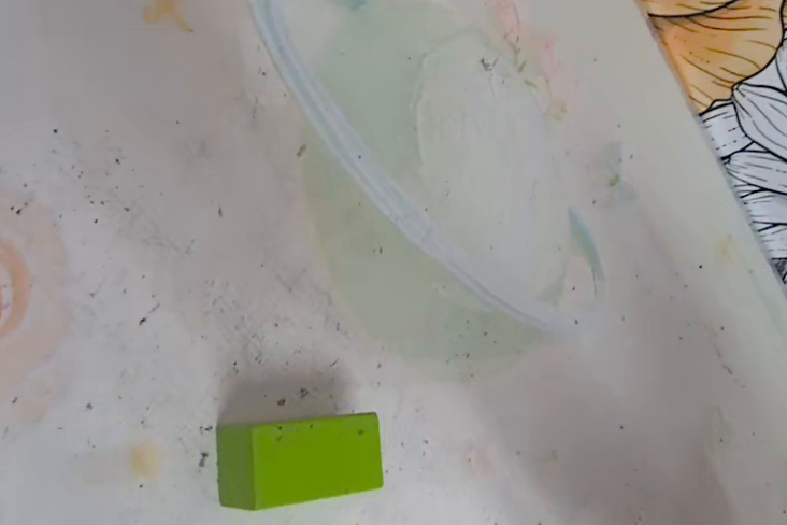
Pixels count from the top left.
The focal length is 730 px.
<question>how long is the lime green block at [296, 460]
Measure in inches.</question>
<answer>About 2.5 inches</answer>
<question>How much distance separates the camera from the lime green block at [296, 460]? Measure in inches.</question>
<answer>About 10.8 inches</answer>
